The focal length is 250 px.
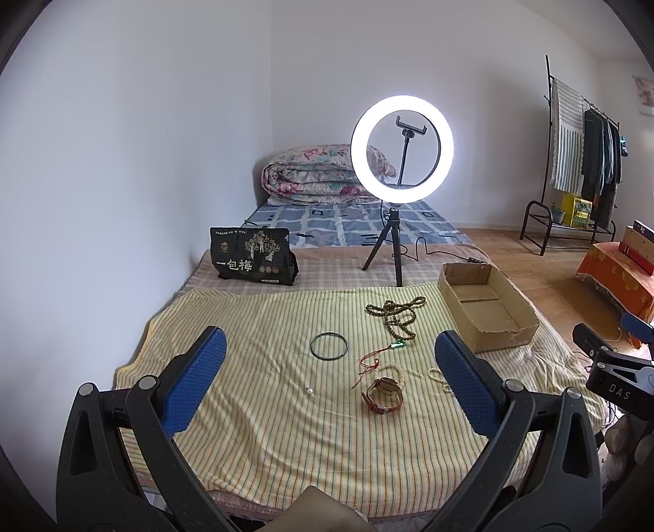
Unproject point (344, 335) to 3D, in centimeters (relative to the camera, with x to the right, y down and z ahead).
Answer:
(3.3, 15.3, 47.9)

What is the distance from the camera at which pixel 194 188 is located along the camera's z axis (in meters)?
0.699

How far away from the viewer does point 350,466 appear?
245 mm

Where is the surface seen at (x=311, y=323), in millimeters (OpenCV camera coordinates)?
(-34, 137, 515)

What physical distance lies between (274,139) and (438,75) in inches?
53.58

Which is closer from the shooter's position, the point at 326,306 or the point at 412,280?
the point at 326,306

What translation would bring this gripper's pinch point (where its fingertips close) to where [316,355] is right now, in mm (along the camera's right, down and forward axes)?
(-20, 142, 304)

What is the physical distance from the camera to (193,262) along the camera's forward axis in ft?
2.309

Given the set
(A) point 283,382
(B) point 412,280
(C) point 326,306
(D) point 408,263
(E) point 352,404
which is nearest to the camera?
(E) point 352,404

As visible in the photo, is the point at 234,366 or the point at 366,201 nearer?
the point at 234,366

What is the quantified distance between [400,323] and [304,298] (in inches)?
9.11

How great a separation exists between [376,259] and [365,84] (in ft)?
4.710

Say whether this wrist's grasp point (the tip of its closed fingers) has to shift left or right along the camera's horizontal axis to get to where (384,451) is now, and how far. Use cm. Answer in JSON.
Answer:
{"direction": "right", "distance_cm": 7.7}

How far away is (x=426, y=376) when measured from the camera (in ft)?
1.239

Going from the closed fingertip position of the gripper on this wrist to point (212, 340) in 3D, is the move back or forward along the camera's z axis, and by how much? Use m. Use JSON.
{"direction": "back", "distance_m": 0.036}

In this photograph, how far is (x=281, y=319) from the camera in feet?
1.719

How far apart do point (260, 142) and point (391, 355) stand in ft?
4.634

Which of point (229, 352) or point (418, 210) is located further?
point (418, 210)

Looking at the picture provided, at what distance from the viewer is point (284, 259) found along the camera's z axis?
2.026 ft

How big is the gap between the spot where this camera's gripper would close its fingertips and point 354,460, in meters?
0.267

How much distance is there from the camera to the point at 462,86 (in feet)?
4.648

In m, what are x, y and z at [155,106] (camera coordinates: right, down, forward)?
(-0.427, -0.374, 0.431)

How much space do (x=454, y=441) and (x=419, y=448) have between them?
0.184ft

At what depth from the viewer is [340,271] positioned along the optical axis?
70.5 centimetres

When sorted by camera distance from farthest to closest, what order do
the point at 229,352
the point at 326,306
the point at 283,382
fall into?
1. the point at 326,306
2. the point at 229,352
3. the point at 283,382

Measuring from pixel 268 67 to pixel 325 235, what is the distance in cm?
137.9

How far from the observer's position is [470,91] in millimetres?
1429
